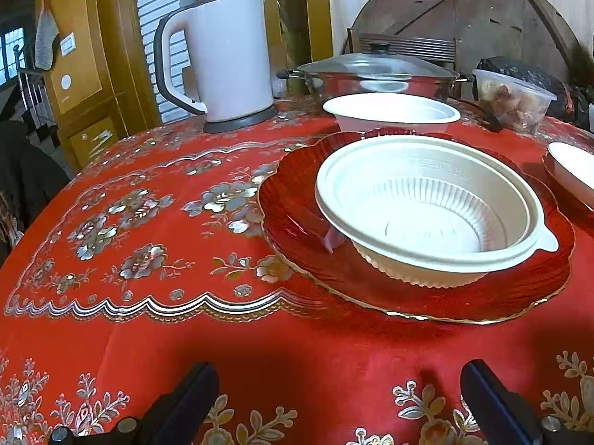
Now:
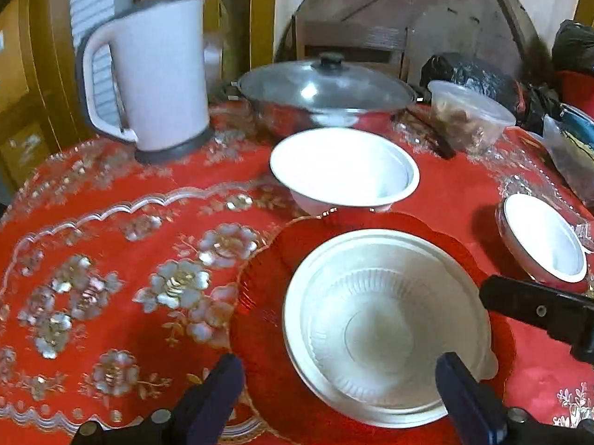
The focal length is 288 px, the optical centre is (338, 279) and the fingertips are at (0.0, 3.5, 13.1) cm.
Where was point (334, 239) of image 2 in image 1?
[376, 138]
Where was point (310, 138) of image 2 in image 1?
[362, 97]
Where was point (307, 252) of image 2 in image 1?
[347, 143]
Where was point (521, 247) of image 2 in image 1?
[569, 173]
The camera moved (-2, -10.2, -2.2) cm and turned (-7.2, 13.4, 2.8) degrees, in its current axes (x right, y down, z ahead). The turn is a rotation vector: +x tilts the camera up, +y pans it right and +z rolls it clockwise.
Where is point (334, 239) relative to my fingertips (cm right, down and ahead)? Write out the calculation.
In image 1: (376, 138)
Lens distortion: too large to triangulate
Depth ≈ 20.3 cm
Right of the camera = (x - centre x) · depth / focal length = (334 - 338) · 20.3 / 288 = -0.3 cm
Down from the camera = (y - centre y) · depth / focal length = (239 - 279) · 20.3 / 288 = -2.8 cm
From the fingertips = (right, down, depth) - fingertips = (-0.3, -2.8, 20.3) - (0.0, 3.5, 13.1) = (-0.3, -6.3, 7.2) cm
Between the fingers? no
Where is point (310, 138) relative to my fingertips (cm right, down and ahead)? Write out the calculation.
In image 1: (362, 97)
Lens distortion: too large to triangulate
Depth ≈ 28.8 cm
Right of the camera ≈ -3.0 cm
Down from the camera ≈ -15.4 cm
From the fingertips = (right, down, depth) - fingertips = (-3.0, -15.4, 28.8) - (0.0, 3.5, 13.1) = (-3.0, -18.9, 15.7) cm
Between the fingers? no
